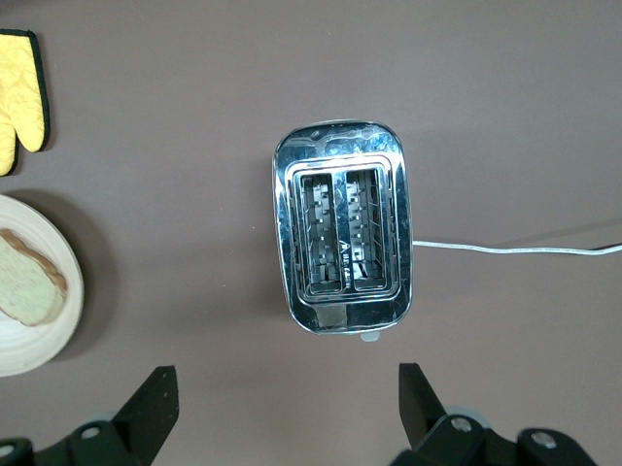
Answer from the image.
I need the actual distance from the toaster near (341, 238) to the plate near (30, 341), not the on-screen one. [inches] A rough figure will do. 23
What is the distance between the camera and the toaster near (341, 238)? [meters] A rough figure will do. 0.44
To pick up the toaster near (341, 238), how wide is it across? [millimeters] 156
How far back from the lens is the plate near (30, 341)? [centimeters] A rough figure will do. 63
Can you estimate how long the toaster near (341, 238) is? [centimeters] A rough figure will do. 25
